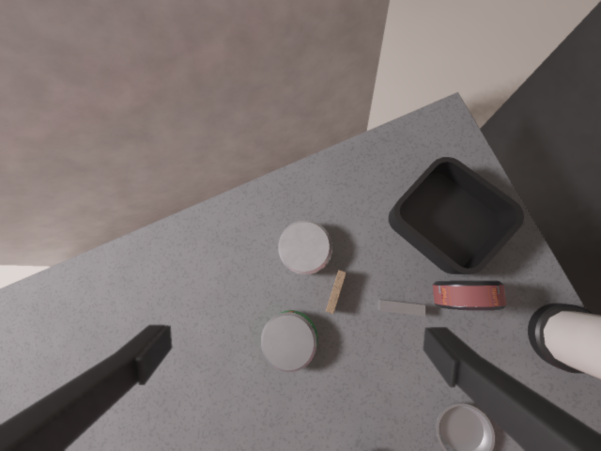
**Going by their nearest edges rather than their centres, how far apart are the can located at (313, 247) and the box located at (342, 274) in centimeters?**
2.1

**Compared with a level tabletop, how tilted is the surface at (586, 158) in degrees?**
90

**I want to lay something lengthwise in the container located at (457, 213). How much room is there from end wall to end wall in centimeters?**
12.9

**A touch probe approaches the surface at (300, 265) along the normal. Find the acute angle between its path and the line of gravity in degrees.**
1

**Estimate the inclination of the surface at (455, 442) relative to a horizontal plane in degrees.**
0

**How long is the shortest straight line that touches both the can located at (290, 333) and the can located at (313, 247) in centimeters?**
5.9

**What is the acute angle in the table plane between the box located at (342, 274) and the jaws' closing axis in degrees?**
72

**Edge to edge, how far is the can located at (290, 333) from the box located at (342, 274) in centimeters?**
2.9

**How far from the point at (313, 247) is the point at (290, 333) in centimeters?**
13.2

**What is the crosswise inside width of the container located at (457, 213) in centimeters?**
11.1

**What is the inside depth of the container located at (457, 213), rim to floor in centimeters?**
4.7

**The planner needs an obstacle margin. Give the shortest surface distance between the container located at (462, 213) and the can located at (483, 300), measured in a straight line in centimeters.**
0.9

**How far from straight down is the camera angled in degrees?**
13

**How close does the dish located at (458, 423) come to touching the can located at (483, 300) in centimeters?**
13.2

